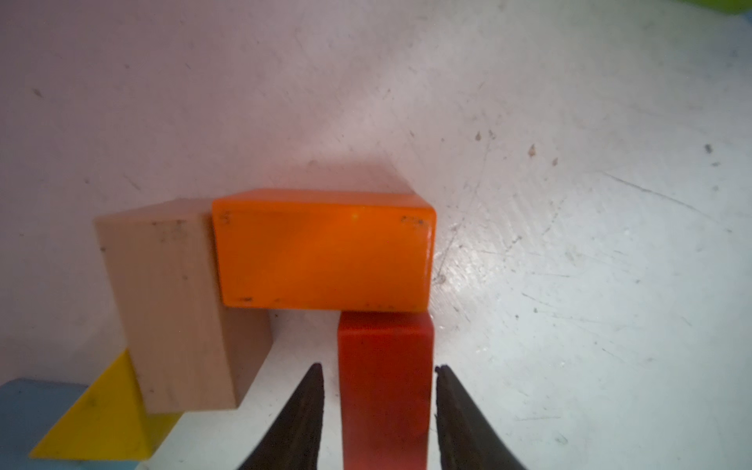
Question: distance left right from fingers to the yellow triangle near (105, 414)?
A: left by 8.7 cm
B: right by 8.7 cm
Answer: A: left by 8.7 cm

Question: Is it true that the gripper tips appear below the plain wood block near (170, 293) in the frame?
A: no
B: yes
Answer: B: yes

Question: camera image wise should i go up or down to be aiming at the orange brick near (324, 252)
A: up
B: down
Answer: A: up

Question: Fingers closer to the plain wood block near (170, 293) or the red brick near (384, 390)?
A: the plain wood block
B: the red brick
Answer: B: the red brick

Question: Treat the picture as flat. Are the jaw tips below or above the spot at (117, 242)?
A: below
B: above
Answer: A: below

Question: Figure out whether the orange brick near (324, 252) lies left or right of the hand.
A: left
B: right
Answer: A: left

